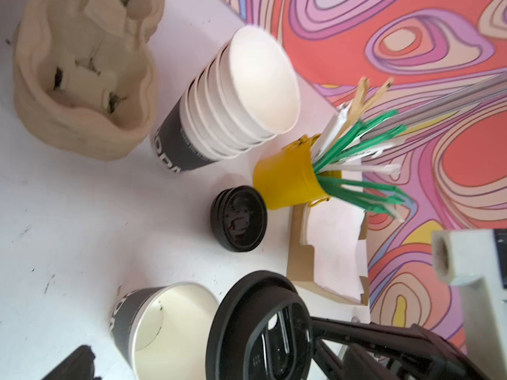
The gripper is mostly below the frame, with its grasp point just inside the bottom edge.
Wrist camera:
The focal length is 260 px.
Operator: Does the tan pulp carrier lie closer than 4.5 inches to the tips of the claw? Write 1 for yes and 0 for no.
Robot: 0
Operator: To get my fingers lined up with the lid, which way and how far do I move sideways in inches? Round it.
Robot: 1 inch right
